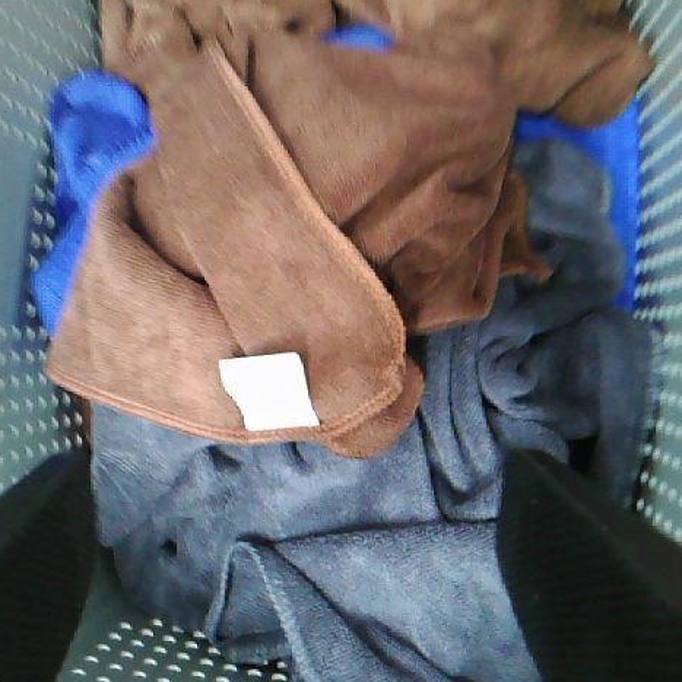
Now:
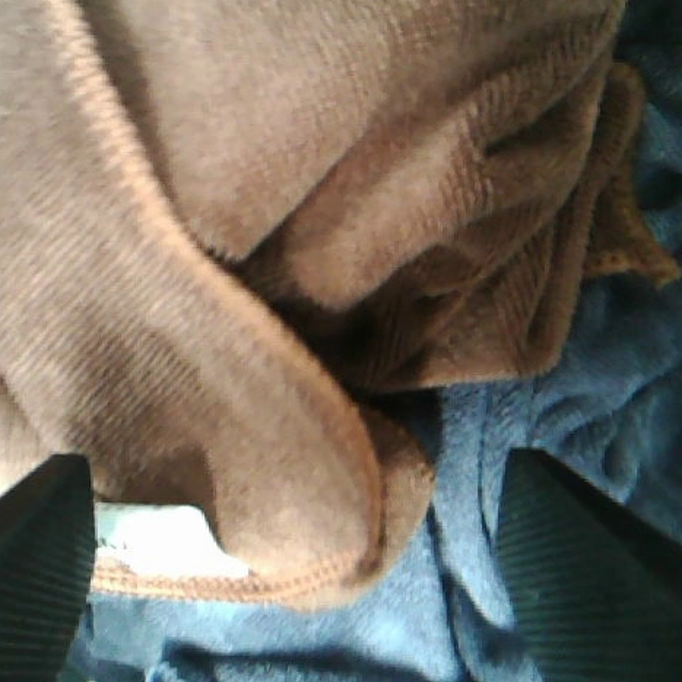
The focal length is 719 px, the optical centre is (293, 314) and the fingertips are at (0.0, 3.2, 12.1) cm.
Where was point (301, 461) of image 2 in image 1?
[358, 336]
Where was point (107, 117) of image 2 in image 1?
[282, 160]
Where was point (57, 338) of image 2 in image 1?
[243, 261]
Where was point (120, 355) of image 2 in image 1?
[273, 272]
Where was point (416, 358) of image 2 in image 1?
[415, 308]
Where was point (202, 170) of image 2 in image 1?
[325, 181]
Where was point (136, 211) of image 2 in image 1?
[295, 196]
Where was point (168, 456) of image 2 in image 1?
[287, 336]
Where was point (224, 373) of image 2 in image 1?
[325, 280]
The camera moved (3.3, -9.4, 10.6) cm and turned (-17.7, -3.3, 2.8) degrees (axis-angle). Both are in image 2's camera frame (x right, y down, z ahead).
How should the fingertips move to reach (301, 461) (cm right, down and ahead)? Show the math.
In image 1: (358, 336)
Lens distortion: small
Without the rotation = (358, 336) rotated by (17.7, 3.3, -2.8) degrees = (399, 103)
Parallax in y = 103 - 461 = -358 px
Pixels from centre = 103 - 314 = -211 px
Depth = (focal length · move down - pixels from centre · move ahead) / parallax = (719 · (-9.4) - (-211) · 10.6) / (-358) = (-6758.6 - (-2236.6)) / (-358) = -4522 / (-358) = 12.6 cm
Right of the camera = (x - centre x) · depth / focal length = (301 - 293) · 12.6 / 719 = 0.1 cm
Down from the camera = (y - centre y) · depth / focal length = (461 - 314) · 12.6 / 719 = 2.6 cm
Offset = (right, down, depth) - fingertips = (0.1, 2.6, 12.6) - (0.0, 3.2, 12.1) = (0.1, -0.6, 0.5) cm
Between the fingers? maybe
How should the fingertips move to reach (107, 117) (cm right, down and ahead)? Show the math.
In image 1: (282, 160)
Lens distortion: small
Without the rotation = (282, 160) rotated by (17.7, 3.3, -2.8) degrees = (311, -98)
Parallax in y = -98 - 117 = -215 px
Pixels from centre = -98 - 314 = -412 px
Depth = (focal length · move down - pixels from centre · move ahead) / parallax = (719 · (-9.4) - (-412) · 10.6) / (-215) = (-6758.6 - (-4367.2)) / (-215) = -2391.4 / (-215) = 11.1 cm
Right of the camera = (x - centre x) · depth / focal length = (107 - 293) · 11.1 / 719 = -2.9 cm
Down from the camera = (y - centre y) · depth / focal length = (117 - 314) · 11.1 / 719 = -3.0 cm
Offset = (right, down, depth) - fingertips = (-2.9, -3.0, 11.1) - (0.0, 3.2, 12.1) = (-2.9, -6.2, -1.0) cm
Between the fingers? no
